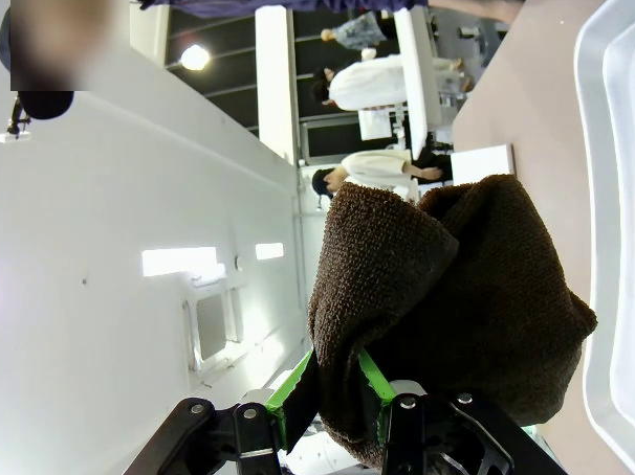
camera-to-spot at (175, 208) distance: 2.8m
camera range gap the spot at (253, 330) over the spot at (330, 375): 3.8m
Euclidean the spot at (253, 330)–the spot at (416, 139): 2.8m
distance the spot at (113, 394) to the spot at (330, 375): 2.2m
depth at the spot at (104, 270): 1.9m
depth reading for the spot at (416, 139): 2.0m
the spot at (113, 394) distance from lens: 1.8m
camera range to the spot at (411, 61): 1.8m
